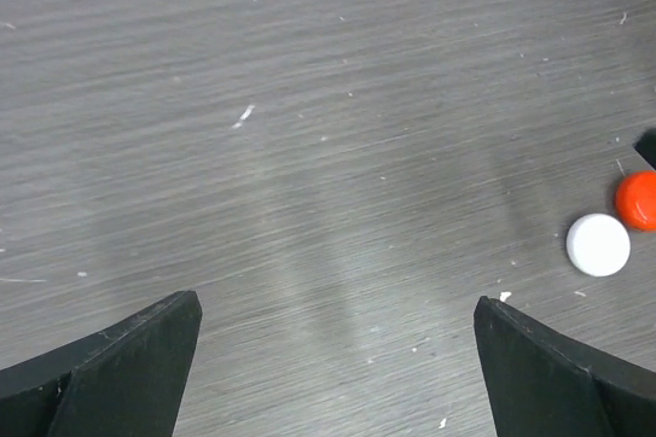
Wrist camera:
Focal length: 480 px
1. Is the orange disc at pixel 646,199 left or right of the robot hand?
Right
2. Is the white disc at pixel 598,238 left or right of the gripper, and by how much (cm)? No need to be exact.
Right by 20 cm
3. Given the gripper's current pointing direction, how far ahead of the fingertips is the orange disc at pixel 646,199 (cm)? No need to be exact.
Roughly 18 cm
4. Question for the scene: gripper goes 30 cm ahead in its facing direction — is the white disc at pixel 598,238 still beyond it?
No
